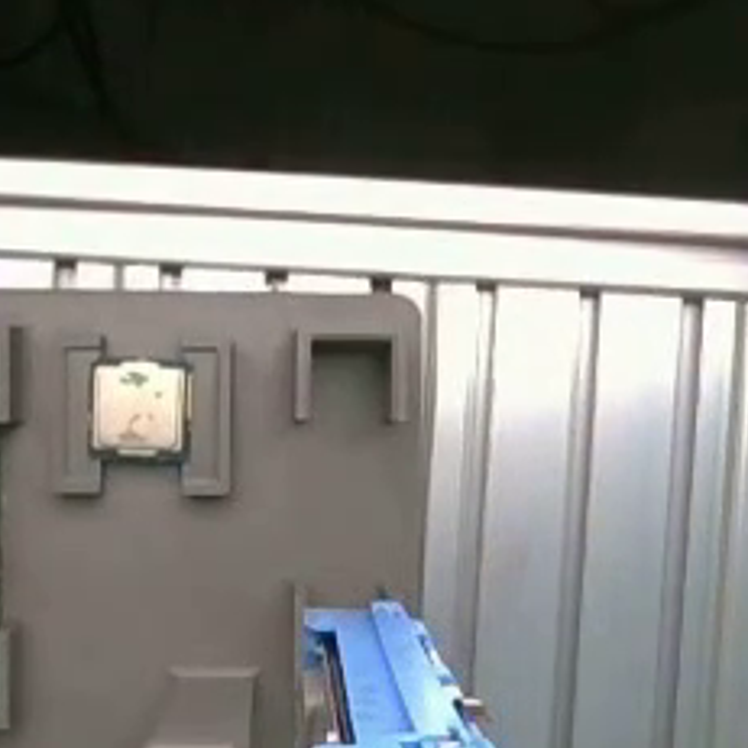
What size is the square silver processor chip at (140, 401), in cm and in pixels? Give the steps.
Real size ≈ 3.5 cm
Edges: (140, 361), (140, 458)
Size in pixels = 458 - 361 = 97 px
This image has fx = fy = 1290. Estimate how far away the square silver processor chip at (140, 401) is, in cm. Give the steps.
Depth = focal length * real size / size in pixels = 1290 * 3.5 / 97 = 46.5 cm
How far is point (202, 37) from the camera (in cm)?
128.6
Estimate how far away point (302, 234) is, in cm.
48.3
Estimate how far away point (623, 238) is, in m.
0.486
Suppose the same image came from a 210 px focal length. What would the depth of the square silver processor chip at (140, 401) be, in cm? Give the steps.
Depth = focal length * real size / size in pixels = 210 * 3.5 / 97 = 7.6 cm
